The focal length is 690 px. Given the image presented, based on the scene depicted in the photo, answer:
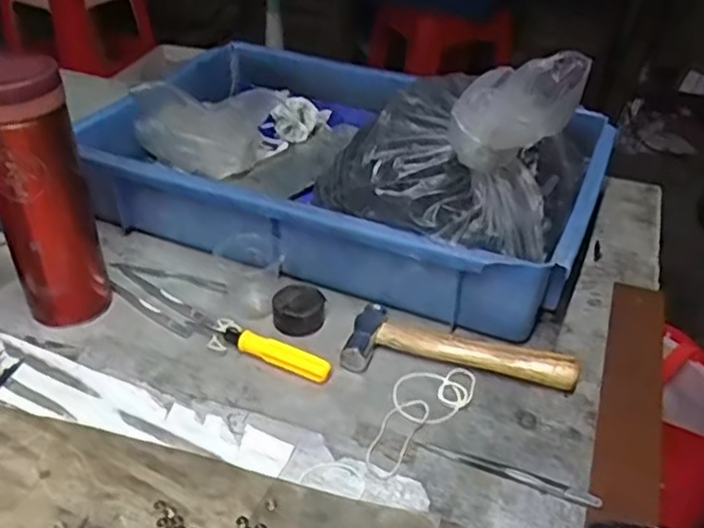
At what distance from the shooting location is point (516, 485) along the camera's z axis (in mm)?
409

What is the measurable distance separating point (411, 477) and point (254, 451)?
0.317 feet

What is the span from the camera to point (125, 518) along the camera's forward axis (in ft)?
1.262

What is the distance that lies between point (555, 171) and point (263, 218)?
220 millimetres

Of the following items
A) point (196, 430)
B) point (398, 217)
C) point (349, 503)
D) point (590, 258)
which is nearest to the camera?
point (349, 503)

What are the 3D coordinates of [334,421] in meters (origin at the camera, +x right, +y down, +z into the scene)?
(-0.011, 0.102, 0.450)

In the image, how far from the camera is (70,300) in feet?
1.684

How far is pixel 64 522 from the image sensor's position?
382 millimetres

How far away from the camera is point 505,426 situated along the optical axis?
447mm

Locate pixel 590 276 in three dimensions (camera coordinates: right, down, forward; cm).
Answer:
(19.9, 1.0, 58.1)

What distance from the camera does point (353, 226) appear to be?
0.496 meters

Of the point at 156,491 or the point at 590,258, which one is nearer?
the point at 156,491

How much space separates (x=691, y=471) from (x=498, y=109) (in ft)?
2.523

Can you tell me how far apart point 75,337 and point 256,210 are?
162mm

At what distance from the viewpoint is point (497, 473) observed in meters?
0.417

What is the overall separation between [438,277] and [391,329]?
0.050 m

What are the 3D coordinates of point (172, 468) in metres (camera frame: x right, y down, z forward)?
(-0.107, 0.122, 0.414)

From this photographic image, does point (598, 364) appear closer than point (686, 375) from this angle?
Yes

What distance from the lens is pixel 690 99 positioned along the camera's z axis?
96.24 inches

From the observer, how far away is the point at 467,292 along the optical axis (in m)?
0.495

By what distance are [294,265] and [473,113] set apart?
0.196 metres

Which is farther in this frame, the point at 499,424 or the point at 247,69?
the point at 247,69

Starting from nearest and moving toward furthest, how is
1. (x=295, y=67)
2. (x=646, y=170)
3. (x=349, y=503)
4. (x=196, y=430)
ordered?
(x=349, y=503) → (x=196, y=430) → (x=295, y=67) → (x=646, y=170)
